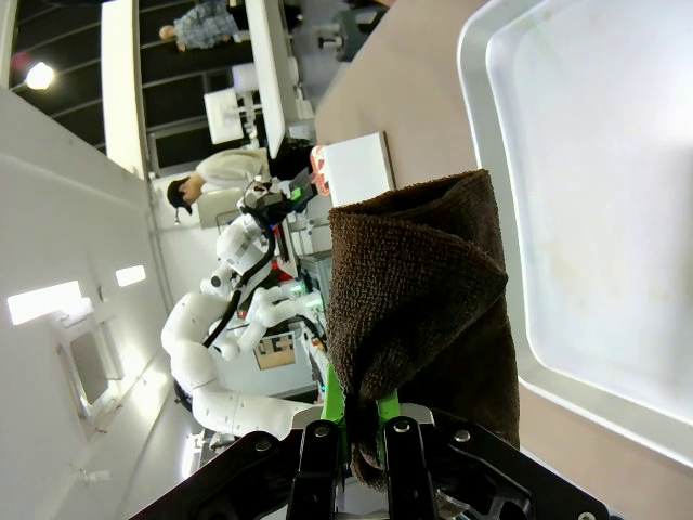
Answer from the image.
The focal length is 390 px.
depth at the folded cloth at [418, 291] (feet): 0.4
camera depth of the tray at [585, 184] (feet): 0.9
camera-to-spot at [649, 345] distance (feet): 0.8
